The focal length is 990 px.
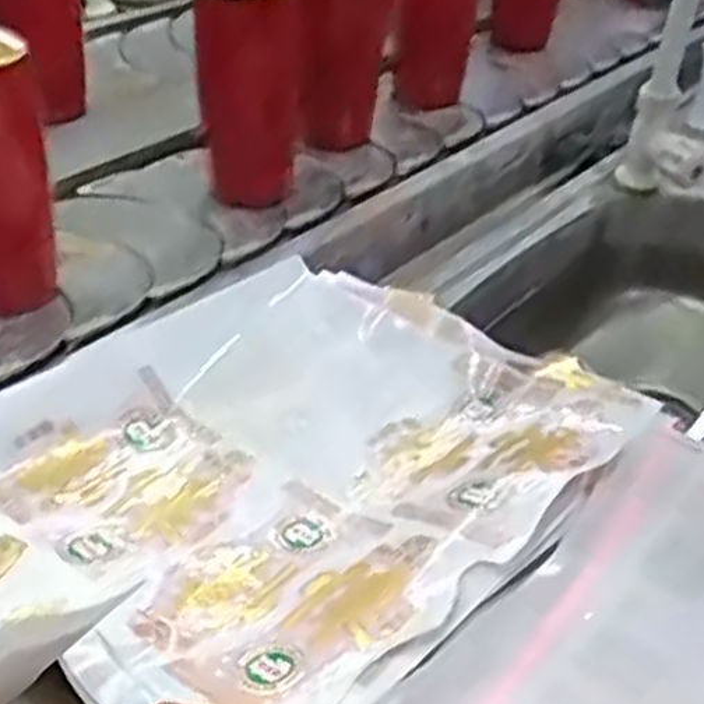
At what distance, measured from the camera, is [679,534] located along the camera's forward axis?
533 millimetres

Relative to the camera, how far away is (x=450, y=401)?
66.8 cm

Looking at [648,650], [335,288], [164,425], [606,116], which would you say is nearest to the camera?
[648,650]

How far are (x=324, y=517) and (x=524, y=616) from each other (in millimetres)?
130

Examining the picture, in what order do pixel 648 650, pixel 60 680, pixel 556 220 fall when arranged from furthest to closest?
pixel 556 220 → pixel 648 650 → pixel 60 680

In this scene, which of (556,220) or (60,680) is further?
(556,220)

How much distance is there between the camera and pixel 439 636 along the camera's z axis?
0.461 metres

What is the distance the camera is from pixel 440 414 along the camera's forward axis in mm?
666

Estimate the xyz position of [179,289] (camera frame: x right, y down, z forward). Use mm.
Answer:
(-128, -44, 742)

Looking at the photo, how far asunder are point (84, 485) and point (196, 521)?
7.5cm

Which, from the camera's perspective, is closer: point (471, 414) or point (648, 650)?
point (648, 650)

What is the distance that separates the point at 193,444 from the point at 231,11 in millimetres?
375

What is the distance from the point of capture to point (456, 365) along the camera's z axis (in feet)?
2.242

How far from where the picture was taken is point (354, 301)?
73.3 centimetres

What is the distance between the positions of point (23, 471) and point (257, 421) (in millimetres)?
151

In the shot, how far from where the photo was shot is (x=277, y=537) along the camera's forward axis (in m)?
0.551

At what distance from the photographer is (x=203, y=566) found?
0.522 metres

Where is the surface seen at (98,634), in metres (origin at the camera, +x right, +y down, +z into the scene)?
(-0.120, 0.134, 0.453)

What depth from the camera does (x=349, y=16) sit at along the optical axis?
3.184 ft

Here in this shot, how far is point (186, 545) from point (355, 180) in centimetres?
52.1

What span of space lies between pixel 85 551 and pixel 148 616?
0.070m

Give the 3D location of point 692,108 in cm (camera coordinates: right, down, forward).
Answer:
(41.2, -29.0, 126.8)

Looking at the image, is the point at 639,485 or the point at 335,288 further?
the point at 335,288
